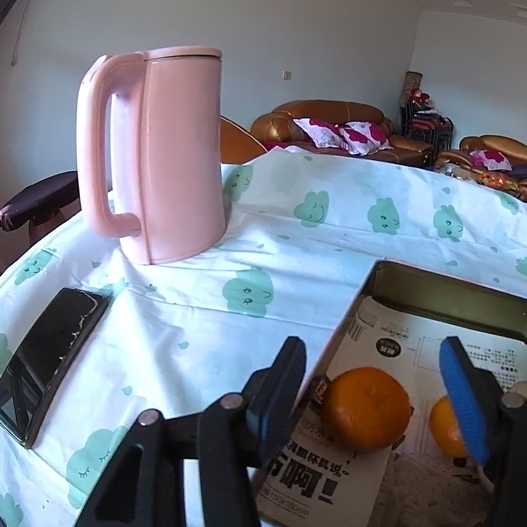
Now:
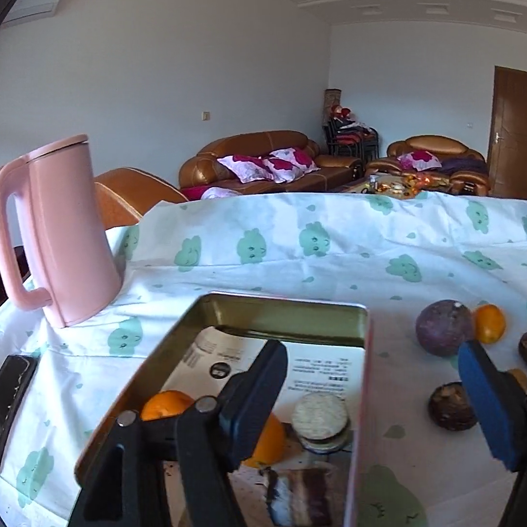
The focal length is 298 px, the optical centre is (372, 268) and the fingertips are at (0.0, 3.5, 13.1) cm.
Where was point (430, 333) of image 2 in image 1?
out of view
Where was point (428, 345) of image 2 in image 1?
out of view
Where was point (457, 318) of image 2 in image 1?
out of view
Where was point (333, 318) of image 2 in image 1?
[510, 309]
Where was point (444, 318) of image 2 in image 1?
out of view
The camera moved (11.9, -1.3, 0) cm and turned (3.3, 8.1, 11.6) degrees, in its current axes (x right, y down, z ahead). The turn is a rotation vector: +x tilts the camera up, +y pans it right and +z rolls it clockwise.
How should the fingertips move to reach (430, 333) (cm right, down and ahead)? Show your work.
In image 1: out of view, so can't triangulate
Depth ~ 23.0 cm
Right of the camera ~ 4.7 cm
Down from the camera ~ 5.2 cm
Offset = (right, down, depth) - fingertips = (4.7, 5.2, 23.0) - (0.0, 3.5, 13.1) = (4.7, 1.7, 9.9) cm
Between the fingers? no
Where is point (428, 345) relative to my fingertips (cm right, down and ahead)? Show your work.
In image 1: out of view, so can't triangulate
Depth ~ 23.3 cm
Right of the camera ~ 4.6 cm
Down from the camera ~ 6.3 cm
Offset = (right, down, depth) - fingertips = (4.6, 6.3, 23.3) - (0.0, 3.5, 13.1) = (4.6, 2.8, 10.2) cm
Between the fingers? no
